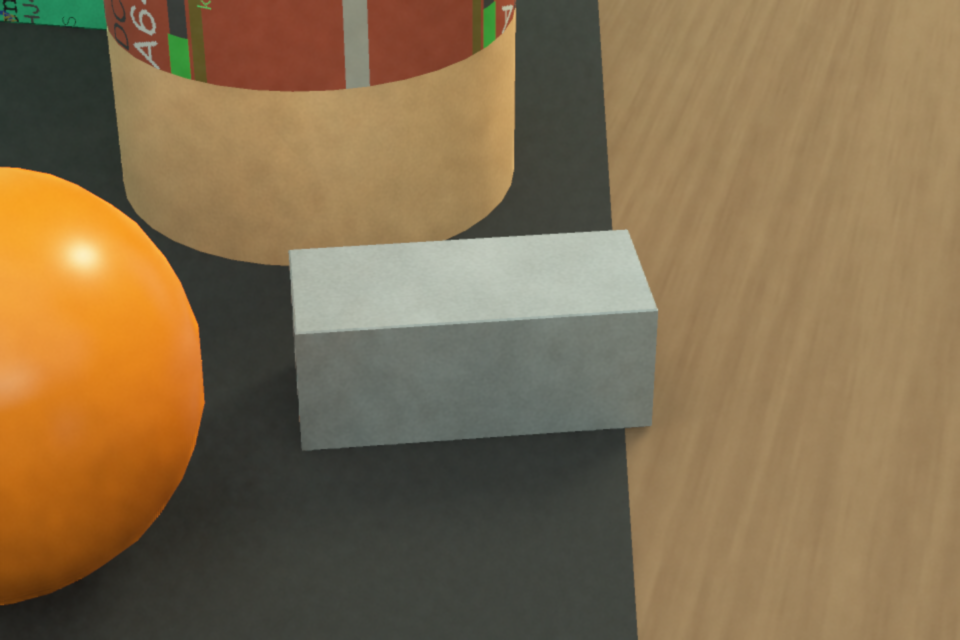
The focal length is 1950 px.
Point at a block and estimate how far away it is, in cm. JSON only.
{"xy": [471, 339], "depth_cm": 34.2}
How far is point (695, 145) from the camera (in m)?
0.454
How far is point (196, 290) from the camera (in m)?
0.398
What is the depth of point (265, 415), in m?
0.360
